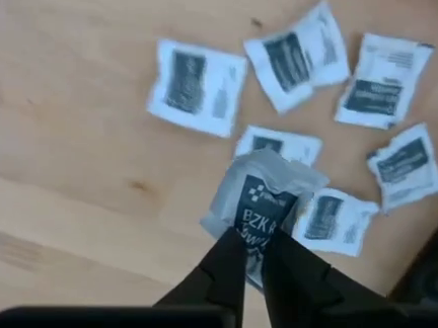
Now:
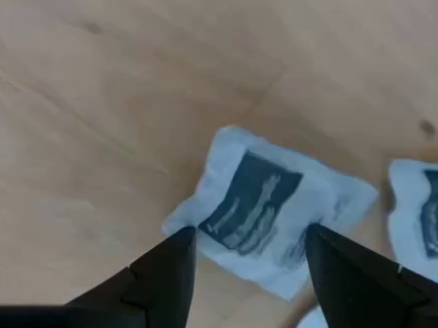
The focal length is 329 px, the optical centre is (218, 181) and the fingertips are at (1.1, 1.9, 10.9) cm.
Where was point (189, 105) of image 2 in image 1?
[137, 35]
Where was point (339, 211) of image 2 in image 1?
[233, 76]
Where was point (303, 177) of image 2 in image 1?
[207, 59]
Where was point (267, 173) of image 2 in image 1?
[186, 59]
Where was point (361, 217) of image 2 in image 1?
[243, 76]
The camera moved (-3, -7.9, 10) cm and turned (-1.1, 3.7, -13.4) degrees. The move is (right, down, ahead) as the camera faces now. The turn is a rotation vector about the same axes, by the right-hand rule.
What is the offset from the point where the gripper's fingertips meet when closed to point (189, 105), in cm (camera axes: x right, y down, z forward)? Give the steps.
Same point in image 1: (137, 35)
Lens distortion: small
With the camera's turn undone = (137, 35) rotated by (1.1, -3.7, 13.4) degrees = (151, 7)
Parallax in y = 7 - 105 = -98 px
Pixels from centre = 7 - 181 = -174 px
Depth = (focal length * move down - pixels from centre * move ahead) / parallax = (329 * (-7.9) - (-174) * 10) / (-98) = (-2599.1 - (-1740)) / (-98) = -859.1 / (-98) = 8.8 cm
Right of the camera = (x - centre x) * depth / focal length = (189 - 218) * 8.8 / 329 = -0.8 cm
Down from the camera = (y - centre y) * depth / focal length = (105 - 181) * 8.8 / 329 = -2.0 cm
From the fingertips = (right, down, depth) - fingertips = (-0.8, -2.0, 8.8) - (1.1, 1.9, 10.9) = (-1.9, -3.9, -2.1) cm
Is that point where the fingertips would close? no
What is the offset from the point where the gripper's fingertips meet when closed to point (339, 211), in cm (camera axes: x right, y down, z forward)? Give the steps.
Same point in image 1: (233, 76)
Lens distortion: small
With the camera's turn undone = (233, 76) rotated by (1.1, -3.7, 13.4) degrees = (237, 73)
Parallax in y = 73 - 211 = -138 px
Pixels from centre = 73 - 181 = -108 px
Depth = (focal length * move down - pixels from centre * move ahead) / parallax = (329 * (-7.9) - (-108) * 10) / (-138) = (-2599.1 - (-1080)) / (-138) = -1519.1 / (-138) = 11.0 cm
Right of the camera = (x - centre x) * depth / focal length = (339 - 218) * 11.0 / 329 = 4.0 cm
Down from the camera = (y - centre y) * depth / focal length = (211 - 181) * 11.0 / 329 = 1.0 cm
From the fingertips = (right, down, depth) - fingertips = (4.0, 1.0, 11.0) - (1.1, 1.9, 10.9) = (2.9, -0.9, 0.1) cm
Is that point where the fingertips would close? maybe
